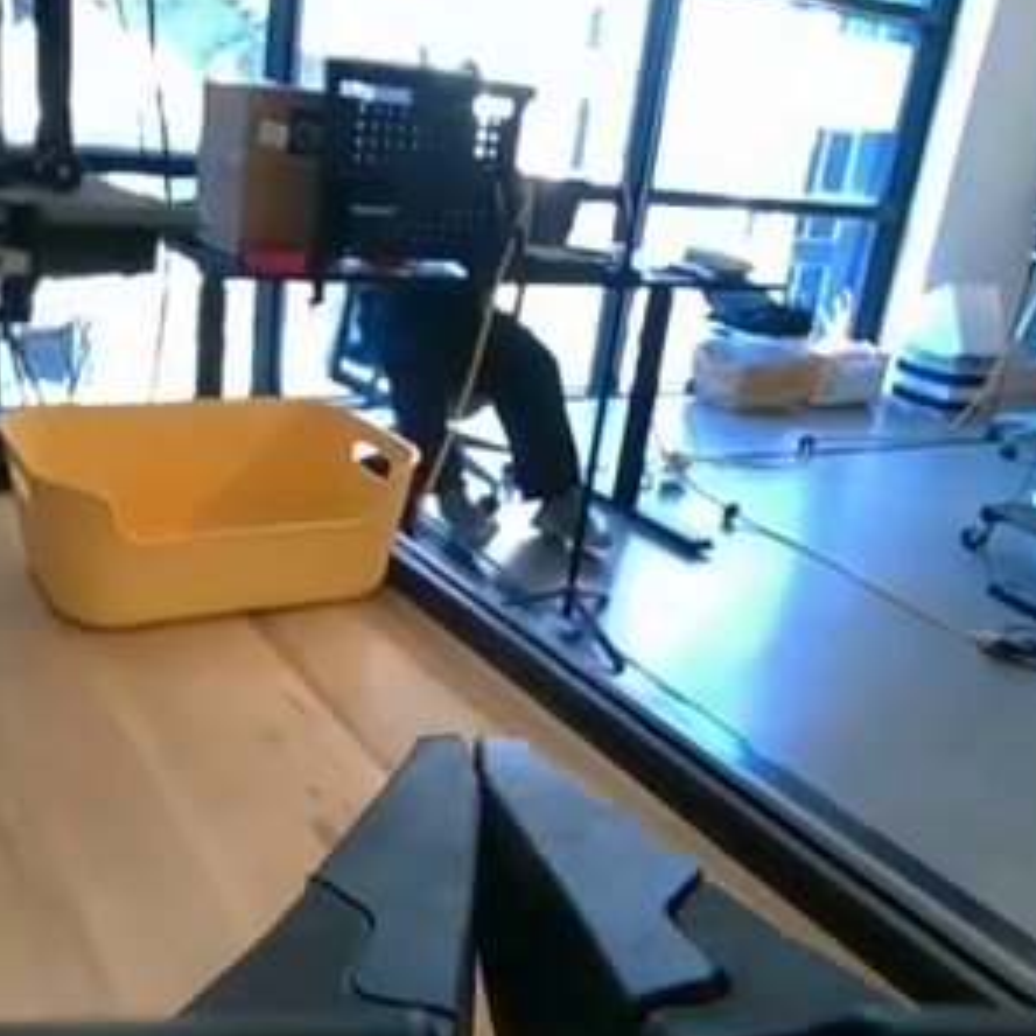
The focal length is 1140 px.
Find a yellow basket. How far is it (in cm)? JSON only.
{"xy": [208, 505], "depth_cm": 68.3}
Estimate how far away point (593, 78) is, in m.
3.971
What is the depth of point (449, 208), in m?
2.302
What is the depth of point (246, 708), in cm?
50.2
